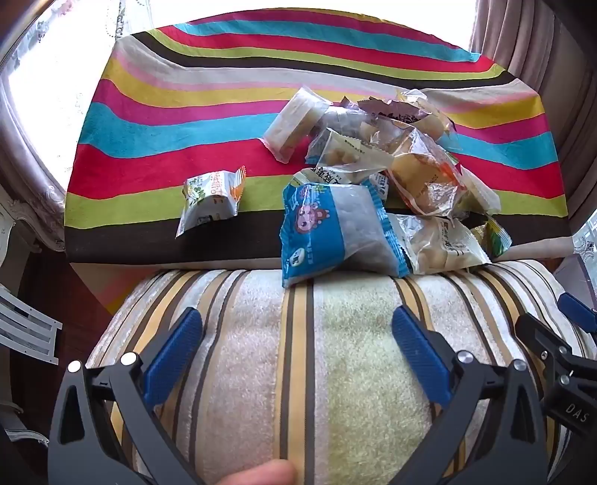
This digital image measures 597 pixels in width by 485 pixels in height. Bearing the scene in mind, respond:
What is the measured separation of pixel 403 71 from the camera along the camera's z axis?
1.263ft

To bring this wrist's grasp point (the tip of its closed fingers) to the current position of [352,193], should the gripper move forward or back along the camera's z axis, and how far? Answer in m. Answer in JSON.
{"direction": "forward", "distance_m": 0.020}

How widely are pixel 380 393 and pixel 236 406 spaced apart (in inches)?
2.32

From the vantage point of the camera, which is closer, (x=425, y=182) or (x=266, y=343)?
(x=266, y=343)

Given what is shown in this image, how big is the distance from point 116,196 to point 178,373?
235mm

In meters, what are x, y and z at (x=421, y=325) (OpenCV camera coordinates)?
(0.055, 0.036, 0.088)

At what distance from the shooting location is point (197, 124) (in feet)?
0.871

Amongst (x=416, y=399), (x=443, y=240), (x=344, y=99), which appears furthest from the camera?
(x=344, y=99)

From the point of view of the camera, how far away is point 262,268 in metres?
0.167

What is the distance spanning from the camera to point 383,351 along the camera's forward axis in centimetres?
9.3

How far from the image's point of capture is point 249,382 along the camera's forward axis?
0.270 ft

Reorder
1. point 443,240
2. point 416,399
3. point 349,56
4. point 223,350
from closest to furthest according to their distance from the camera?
point 416,399
point 223,350
point 443,240
point 349,56

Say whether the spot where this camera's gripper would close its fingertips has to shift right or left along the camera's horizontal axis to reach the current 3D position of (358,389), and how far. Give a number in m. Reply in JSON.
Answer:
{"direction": "right", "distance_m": 0.025}

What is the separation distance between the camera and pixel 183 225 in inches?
6.23

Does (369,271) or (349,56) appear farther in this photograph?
(349,56)

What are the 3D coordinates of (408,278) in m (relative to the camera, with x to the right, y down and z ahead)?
(0.072, 0.022, 0.137)

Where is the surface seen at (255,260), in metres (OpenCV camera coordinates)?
(-0.031, 0.011, 0.167)

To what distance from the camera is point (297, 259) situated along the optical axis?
0.427ft

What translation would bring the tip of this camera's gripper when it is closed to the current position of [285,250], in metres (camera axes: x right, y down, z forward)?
(-0.007, -0.032, 0.005)

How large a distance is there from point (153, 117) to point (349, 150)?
29.8 centimetres

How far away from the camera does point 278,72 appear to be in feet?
1.107

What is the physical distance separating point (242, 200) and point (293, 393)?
160 mm

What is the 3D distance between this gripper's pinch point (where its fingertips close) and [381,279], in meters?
0.055

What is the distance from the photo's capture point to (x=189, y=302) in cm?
12.2

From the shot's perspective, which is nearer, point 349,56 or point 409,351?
point 409,351

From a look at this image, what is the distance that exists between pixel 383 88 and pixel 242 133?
31.4 centimetres

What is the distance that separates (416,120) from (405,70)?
1.203 ft
